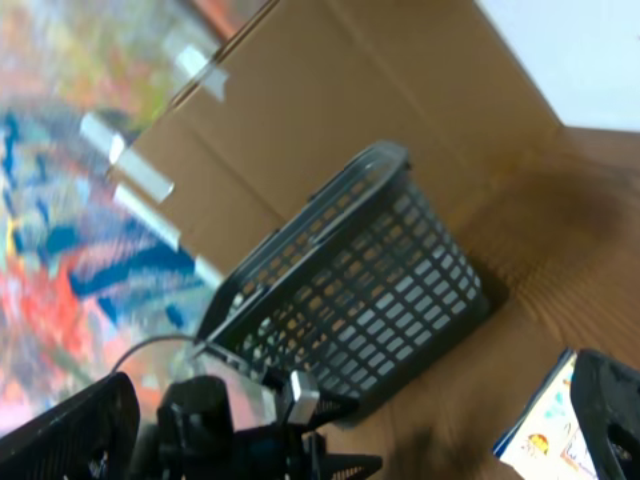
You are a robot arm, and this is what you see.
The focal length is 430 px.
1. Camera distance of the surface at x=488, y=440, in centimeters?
About 48.4 cm
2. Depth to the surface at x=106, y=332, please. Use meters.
About 1.088 m
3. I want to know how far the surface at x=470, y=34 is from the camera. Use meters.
About 0.872 m
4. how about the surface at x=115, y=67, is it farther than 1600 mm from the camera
No
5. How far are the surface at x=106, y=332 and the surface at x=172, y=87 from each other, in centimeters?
About 61.5 cm
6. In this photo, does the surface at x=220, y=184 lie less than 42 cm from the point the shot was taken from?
No
